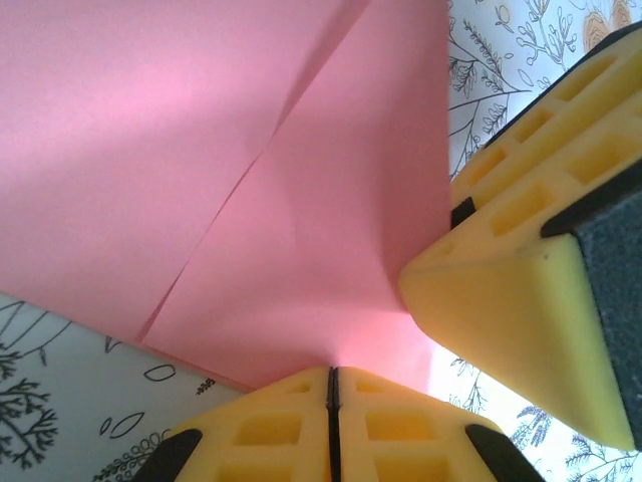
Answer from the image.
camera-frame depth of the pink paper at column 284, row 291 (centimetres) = 8.8
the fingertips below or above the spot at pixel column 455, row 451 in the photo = above
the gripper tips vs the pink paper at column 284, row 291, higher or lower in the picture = lower
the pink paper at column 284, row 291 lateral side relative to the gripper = left
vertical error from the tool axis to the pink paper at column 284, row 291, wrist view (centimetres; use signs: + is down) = -2.3
